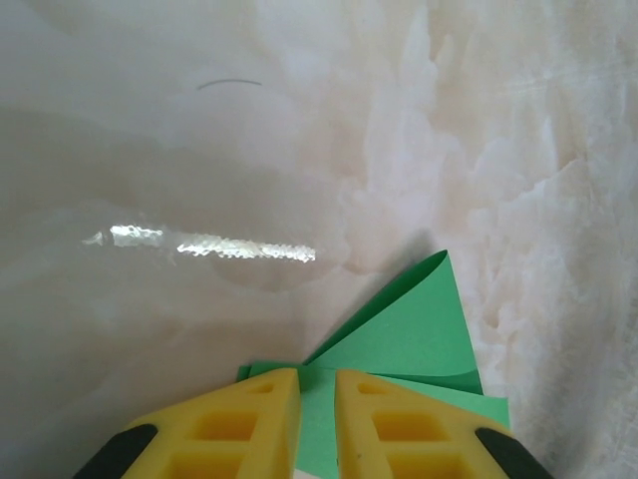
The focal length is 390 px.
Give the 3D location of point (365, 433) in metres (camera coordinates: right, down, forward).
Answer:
(0.008, 0.030, 0.062)

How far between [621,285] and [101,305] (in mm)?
289

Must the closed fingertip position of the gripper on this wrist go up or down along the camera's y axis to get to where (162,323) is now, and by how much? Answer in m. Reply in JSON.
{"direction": "up", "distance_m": 0.019}

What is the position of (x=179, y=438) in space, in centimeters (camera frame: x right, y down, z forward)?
(-2.1, 3.0, 6.0)

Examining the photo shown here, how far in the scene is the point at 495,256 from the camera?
14.4 cm

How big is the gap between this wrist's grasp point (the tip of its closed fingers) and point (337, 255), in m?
0.032

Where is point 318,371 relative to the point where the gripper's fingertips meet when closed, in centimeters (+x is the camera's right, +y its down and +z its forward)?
(0.1, -0.2, 0.4)

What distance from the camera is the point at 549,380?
19.2 cm

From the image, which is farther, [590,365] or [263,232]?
[590,365]

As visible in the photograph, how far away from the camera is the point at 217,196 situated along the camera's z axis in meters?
0.077

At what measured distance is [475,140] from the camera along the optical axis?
12.5 centimetres

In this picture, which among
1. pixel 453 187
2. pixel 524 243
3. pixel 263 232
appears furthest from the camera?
pixel 524 243

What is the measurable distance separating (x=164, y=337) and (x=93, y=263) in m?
0.019

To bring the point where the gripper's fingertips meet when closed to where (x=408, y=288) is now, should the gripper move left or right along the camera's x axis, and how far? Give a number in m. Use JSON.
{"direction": "right", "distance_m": 0.027}

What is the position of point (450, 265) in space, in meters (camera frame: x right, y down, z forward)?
(0.042, 0.007, 0.119)

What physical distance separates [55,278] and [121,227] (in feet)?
0.042

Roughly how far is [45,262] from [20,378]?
0.74 inches

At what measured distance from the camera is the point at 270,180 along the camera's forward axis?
0.273ft

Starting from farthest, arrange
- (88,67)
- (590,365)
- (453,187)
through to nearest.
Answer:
(590,365)
(453,187)
(88,67)

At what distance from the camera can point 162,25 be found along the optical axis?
6.6 cm

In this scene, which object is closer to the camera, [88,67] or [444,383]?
[88,67]

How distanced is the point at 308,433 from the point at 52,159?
0.082 meters

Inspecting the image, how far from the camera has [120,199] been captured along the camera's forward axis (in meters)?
0.066

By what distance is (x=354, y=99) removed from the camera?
94 mm

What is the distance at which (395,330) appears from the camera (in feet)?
0.364

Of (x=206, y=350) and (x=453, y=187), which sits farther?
(x=453, y=187)
